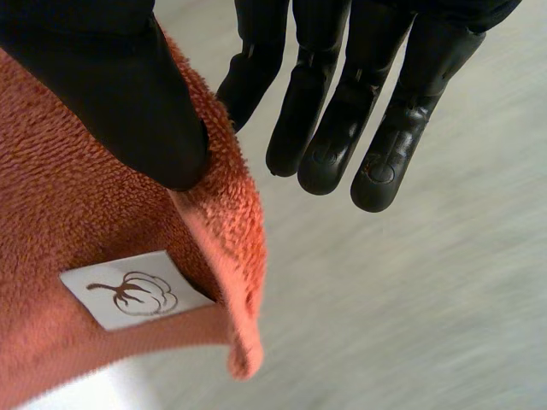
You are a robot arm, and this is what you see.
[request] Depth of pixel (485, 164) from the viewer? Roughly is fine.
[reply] 0.42 m
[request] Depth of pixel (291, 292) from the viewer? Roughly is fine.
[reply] 0.45 m
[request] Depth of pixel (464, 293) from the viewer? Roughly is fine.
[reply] 0.42 m
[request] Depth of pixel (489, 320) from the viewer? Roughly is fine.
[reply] 0.41 m
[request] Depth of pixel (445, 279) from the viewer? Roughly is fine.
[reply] 0.42 m
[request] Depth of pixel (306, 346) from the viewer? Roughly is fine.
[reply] 0.44 m
